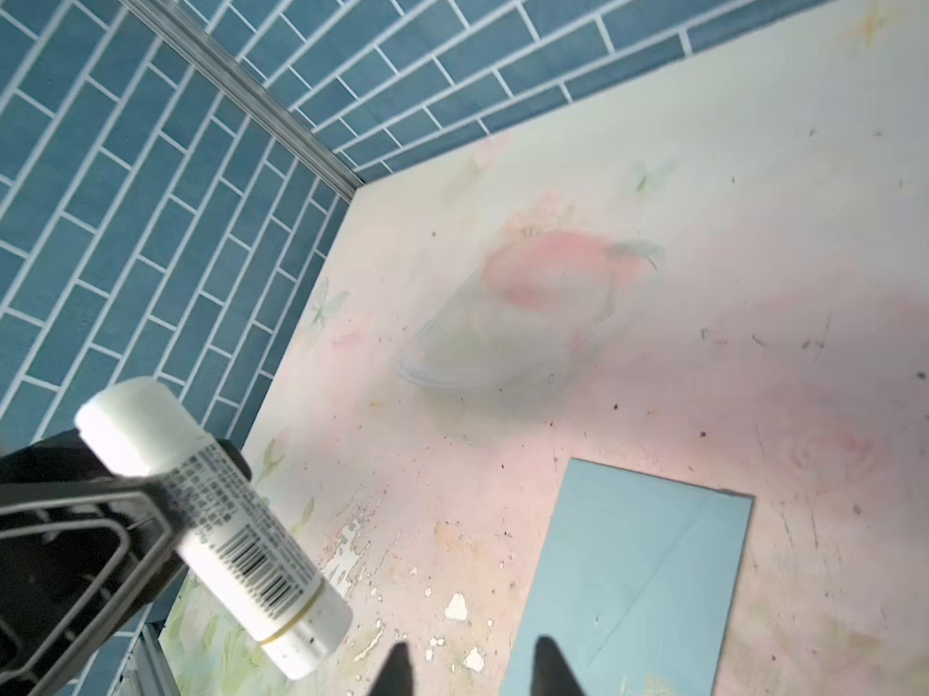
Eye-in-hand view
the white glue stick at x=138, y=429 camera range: 4.6 in
